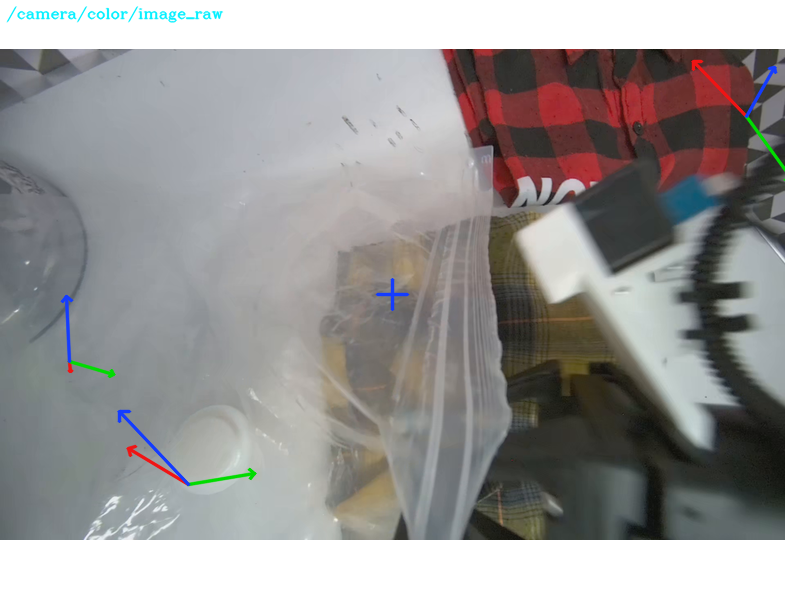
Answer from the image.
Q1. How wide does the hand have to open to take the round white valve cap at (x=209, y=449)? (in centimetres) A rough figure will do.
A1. 6cm

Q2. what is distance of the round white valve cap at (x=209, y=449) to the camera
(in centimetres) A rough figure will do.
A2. 20cm

